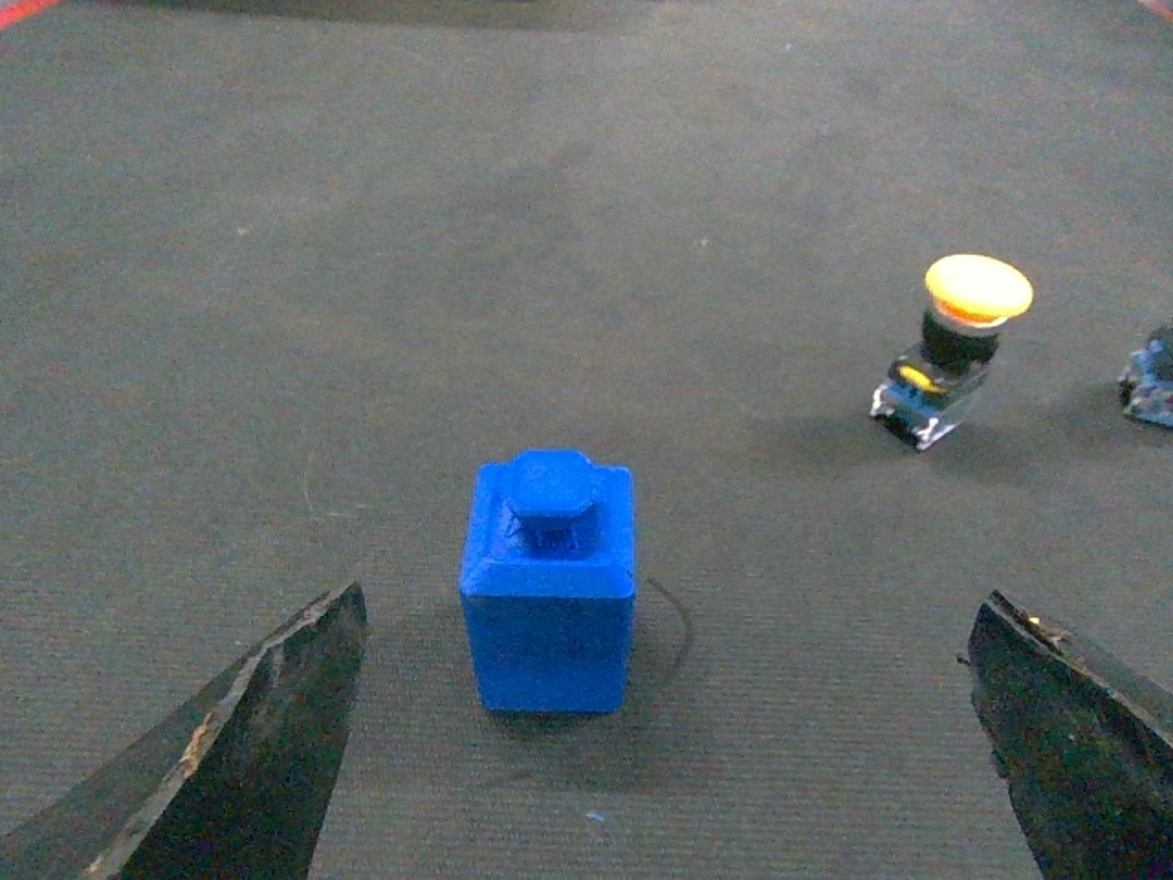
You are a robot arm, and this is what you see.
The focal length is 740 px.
**how wide the blue bin is?**
4.4 cm

